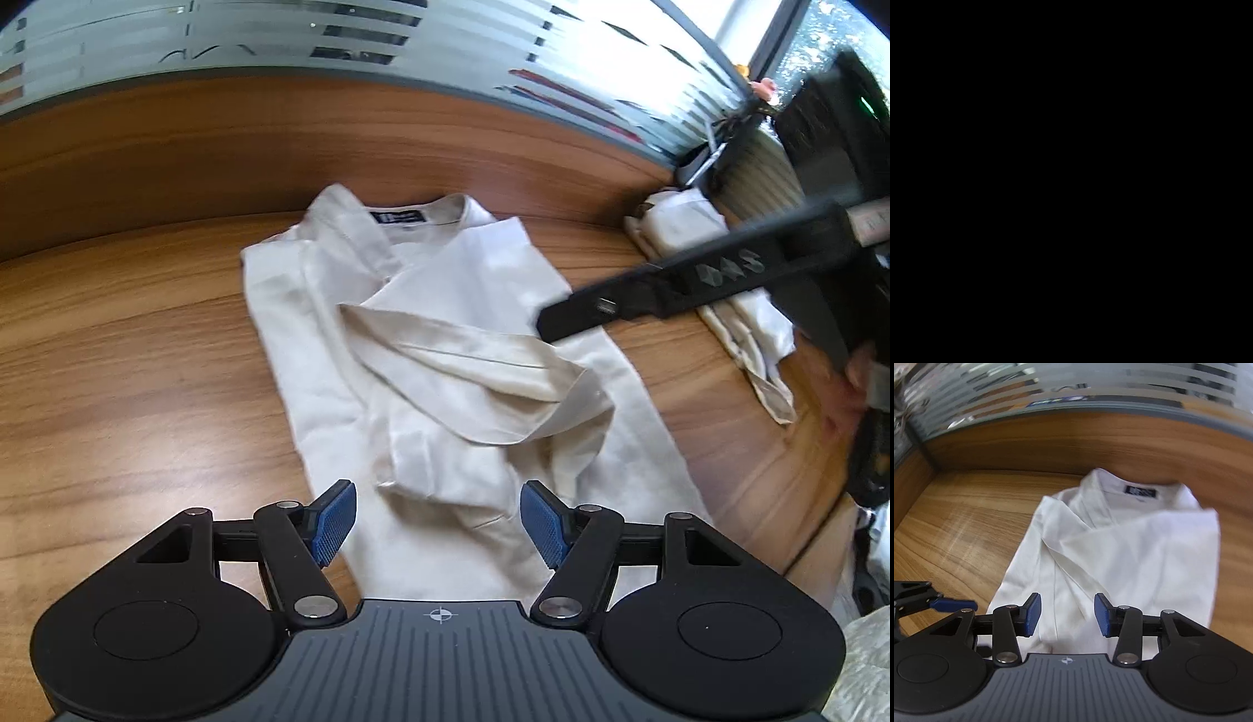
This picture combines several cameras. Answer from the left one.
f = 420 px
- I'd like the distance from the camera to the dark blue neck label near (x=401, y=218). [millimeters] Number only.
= 357
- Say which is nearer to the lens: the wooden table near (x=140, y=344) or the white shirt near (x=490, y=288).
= wooden table
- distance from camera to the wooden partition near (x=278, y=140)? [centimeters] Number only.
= 26.0
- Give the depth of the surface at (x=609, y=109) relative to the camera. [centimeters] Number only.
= 37.2
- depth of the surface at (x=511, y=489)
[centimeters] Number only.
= 20.6
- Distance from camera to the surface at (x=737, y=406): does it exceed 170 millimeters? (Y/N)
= Y
